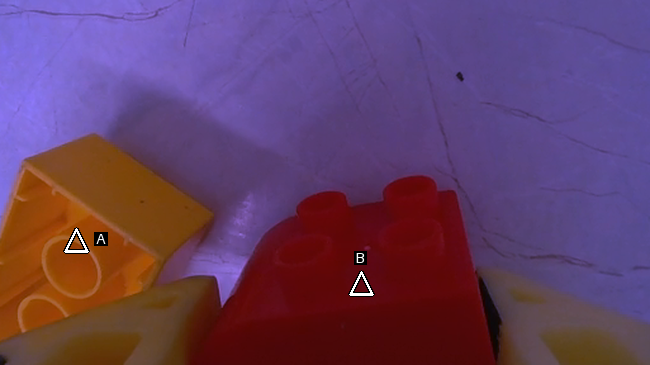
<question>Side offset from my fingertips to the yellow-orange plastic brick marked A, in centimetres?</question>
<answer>Looks like 4.8 centimeters to the left.</answer>
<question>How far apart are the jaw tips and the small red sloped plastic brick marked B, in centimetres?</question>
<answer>Approximately 2.4 centimeters.</answer>
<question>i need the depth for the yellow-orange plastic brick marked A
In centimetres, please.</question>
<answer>It's about 9.1 centimeters away.</answer>
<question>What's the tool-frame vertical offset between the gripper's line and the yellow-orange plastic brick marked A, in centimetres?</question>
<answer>About 1.1 centimeters up.</answer>
